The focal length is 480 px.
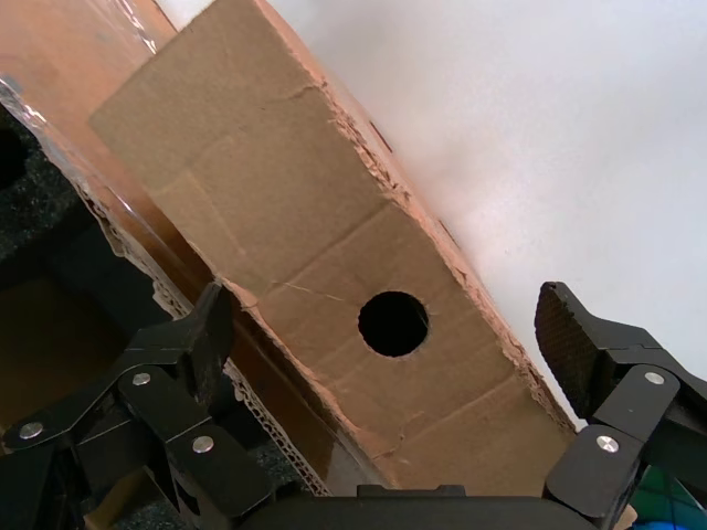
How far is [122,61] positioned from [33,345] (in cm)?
27.7

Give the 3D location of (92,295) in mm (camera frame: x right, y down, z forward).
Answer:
(-222, 26, 402)

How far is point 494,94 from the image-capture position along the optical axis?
1.098 ft

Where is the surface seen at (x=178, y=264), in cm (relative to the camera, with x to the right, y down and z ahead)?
(-6.5, 0.0, 17.7)

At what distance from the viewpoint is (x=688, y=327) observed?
398mm

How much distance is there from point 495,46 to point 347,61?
0.100 metres

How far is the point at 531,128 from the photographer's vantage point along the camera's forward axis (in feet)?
1.125

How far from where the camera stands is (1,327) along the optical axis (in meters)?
0.377

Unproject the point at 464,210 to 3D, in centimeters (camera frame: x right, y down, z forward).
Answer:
(8.3, -4.1, 36.4)

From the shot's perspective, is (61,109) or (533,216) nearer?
(61,109)

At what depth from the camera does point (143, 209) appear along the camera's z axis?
0.178 meters

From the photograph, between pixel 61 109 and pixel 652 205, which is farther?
pixel 652 205

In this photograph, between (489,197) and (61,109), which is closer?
(61,109)

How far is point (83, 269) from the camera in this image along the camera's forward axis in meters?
0.391

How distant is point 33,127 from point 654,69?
366 mm

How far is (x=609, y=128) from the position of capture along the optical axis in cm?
34.3

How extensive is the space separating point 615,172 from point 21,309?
0.477 meters

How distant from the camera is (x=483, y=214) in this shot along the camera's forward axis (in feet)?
1.198

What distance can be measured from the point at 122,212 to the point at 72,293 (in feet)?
0.945

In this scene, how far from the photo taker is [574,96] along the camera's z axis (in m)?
0.335

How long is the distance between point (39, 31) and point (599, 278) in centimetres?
38.7
